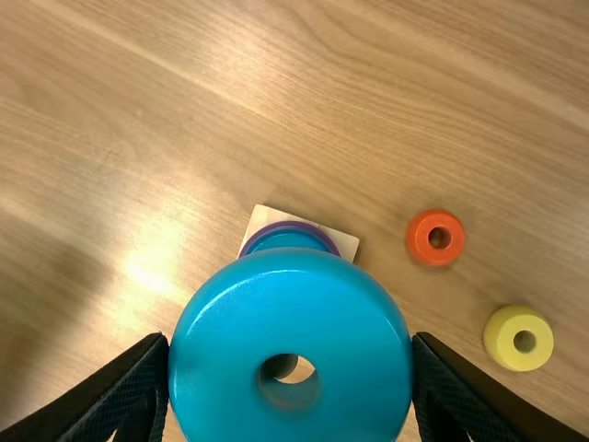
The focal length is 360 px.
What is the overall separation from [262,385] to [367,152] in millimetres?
231

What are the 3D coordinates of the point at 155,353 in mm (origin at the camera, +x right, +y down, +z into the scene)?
(-32, 31, 84)

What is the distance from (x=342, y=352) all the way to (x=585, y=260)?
30.3cm

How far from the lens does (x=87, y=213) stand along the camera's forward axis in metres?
0.294

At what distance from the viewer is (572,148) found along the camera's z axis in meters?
0.284

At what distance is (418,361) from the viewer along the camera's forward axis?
87mm

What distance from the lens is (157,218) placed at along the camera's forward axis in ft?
0.959

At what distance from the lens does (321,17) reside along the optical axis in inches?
11.34

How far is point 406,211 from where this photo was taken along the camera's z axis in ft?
0.944

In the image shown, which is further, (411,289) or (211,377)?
(411,289)

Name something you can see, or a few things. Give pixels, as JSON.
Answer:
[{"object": "light blue ring", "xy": [290, 319]}]

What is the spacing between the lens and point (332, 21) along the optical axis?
0.944ft

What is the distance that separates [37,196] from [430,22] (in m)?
0.353

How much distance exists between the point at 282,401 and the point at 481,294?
251 millimetres

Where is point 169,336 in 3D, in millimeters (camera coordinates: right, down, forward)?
(-97, 93, 292)

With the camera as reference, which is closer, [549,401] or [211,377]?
[211,377]

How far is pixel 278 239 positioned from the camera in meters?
0.240
